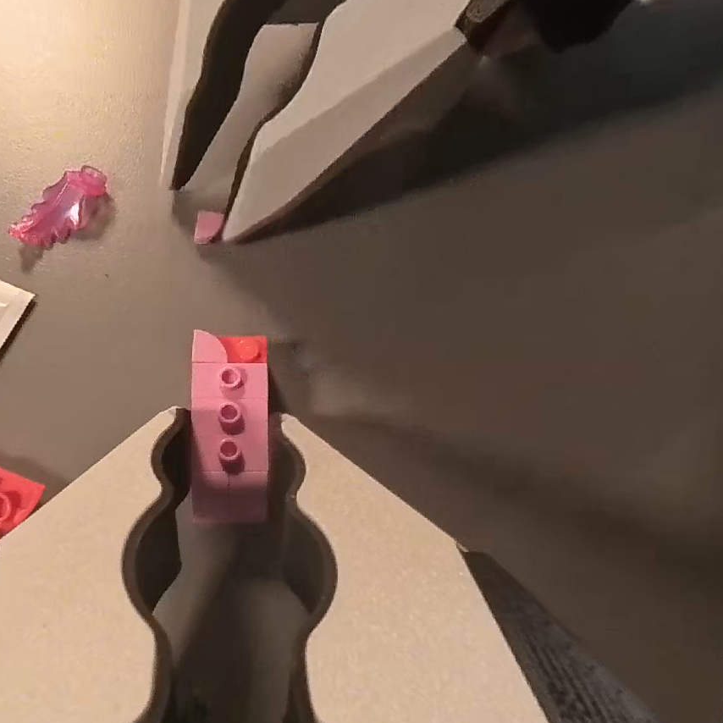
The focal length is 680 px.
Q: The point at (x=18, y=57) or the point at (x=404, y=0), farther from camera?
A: The point at (x=18, y=57) is the more distant one.
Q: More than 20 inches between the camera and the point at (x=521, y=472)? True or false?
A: False.
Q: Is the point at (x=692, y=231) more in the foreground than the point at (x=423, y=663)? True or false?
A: False.
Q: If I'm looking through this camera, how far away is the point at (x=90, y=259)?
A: Around 6.5 inches.
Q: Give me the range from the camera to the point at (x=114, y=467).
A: Approximately 4.2 inches.
